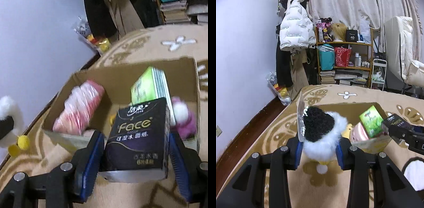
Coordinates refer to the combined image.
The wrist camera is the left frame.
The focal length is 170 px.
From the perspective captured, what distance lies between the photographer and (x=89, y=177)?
8.2cm

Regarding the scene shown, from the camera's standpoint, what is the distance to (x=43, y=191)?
72 millimetres

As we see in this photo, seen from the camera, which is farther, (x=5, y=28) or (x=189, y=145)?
(x=5, y=28)

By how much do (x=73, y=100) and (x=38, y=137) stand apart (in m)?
0.233

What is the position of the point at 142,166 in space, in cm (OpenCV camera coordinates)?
(2.2, 3.8, 9.3)

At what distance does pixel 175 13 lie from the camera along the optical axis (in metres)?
0.968

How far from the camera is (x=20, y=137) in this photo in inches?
6.37

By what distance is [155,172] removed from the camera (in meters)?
0.090

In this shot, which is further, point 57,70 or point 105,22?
point 57,70

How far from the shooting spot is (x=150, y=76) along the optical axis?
19.2 cm

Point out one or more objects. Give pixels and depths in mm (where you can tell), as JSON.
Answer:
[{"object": "green tissue pack", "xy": [150, 86], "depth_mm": 186}, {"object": "box", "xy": [195, 81]}, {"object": "pink wrapped pack", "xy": [80, 107], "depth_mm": 300}, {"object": "pink-and-white plush", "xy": [183, 118], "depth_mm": 171}]

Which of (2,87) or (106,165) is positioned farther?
(2,87)

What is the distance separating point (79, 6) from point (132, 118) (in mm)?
1387

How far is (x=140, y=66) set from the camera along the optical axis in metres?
0.273

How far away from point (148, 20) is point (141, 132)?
1.282m

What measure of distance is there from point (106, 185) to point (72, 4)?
1.344 m

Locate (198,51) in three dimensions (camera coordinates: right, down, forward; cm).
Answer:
(25.1, -14.2, 37.6)

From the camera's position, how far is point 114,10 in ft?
3.547
